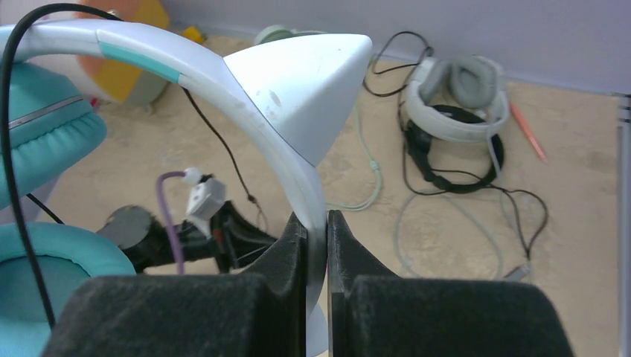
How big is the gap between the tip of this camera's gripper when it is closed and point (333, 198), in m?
0.483

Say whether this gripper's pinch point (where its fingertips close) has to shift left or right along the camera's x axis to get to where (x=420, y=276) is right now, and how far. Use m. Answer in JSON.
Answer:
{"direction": "right", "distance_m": 0.175}

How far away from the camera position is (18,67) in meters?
0.101

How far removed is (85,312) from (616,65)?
0.838m

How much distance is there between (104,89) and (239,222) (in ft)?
1.275

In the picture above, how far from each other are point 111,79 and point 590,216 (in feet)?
2.999

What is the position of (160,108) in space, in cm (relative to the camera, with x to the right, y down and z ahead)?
(-37.2, -17.3, 74.2)

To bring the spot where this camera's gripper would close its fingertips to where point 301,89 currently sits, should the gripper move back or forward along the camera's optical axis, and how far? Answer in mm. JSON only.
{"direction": "back", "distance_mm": 45}

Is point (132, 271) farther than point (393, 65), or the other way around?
point (393, 65)

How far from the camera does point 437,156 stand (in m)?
0.635

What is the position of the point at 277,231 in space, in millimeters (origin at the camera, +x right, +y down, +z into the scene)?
(-84, 92, 621)

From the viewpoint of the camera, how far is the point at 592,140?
615 mm

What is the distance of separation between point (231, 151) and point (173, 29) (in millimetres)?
389

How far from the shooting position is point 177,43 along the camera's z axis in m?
0.097

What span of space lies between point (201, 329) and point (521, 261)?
2.137 feet

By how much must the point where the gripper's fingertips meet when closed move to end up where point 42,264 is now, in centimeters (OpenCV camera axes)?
(-13.1, 2.3, 0.2)

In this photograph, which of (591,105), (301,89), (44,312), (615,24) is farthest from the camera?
(591,105)

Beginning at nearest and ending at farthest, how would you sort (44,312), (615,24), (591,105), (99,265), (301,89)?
(301,89) → (44,312) → (99,265) → (615,24) → (591,105)

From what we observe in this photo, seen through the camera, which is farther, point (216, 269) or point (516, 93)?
point (516, 93)

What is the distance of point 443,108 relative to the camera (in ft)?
1.945

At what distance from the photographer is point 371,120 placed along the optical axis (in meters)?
0.677

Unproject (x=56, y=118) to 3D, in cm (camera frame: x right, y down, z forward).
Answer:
(-9.1, -2.2, 11.0)

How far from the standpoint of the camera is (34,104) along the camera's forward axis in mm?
103

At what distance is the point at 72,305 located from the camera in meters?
0.033

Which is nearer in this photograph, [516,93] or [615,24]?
[615,24]

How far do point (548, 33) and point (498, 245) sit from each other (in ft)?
1.288

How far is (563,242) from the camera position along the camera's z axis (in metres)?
0.562
